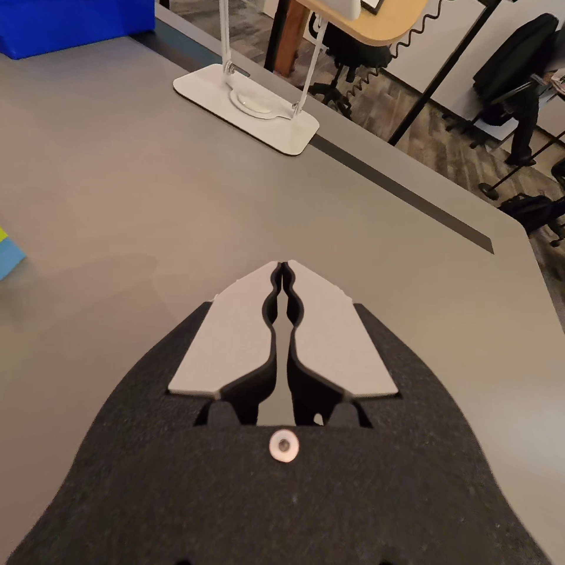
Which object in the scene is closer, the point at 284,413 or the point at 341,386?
the point at 341,386

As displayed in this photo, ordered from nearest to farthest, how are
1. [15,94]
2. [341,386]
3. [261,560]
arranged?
1. [261,560]
2. [341,386]
3. [15,94]

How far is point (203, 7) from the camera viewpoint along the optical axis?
247.1 centimetres

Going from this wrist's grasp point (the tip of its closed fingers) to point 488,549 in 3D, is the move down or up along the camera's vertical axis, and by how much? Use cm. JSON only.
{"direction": "down", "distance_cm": 5.3}

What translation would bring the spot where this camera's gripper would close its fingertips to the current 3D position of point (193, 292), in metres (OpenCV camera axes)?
(-0.084, 0.020, 0.079)

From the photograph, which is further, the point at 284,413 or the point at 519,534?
the point at 284,413

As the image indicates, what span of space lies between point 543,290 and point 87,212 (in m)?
0.698

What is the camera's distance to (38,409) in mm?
151

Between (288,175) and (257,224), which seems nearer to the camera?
(257,224)

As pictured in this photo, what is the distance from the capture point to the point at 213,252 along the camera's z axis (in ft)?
0.819

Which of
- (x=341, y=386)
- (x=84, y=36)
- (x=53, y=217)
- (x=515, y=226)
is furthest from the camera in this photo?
(x=515, y=226)

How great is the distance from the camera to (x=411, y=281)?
32.9 cm

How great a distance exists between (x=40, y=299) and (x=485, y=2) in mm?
1830

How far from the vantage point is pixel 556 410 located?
0.295 m

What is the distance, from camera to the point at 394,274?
1.063ft

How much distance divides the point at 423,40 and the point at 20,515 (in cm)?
470.7

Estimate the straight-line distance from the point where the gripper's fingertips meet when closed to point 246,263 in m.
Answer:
0.120

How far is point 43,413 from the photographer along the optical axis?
0.151m

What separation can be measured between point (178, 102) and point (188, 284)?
31.0 centimetres

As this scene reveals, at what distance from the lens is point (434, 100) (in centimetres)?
336.5

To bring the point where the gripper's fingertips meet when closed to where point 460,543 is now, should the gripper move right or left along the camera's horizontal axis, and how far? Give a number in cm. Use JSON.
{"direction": "right", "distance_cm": 2.8}

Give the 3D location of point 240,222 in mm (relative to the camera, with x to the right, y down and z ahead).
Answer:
(-50, -71, 282)

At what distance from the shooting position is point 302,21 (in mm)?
2013

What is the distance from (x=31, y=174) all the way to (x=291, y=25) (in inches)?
108.60

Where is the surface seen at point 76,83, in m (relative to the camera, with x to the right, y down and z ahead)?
(-0.265, -0.256, 0.305)

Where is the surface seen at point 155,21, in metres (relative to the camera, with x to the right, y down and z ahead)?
(-0.230, -0.472, 0.429)

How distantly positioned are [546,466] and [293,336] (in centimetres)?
37.0
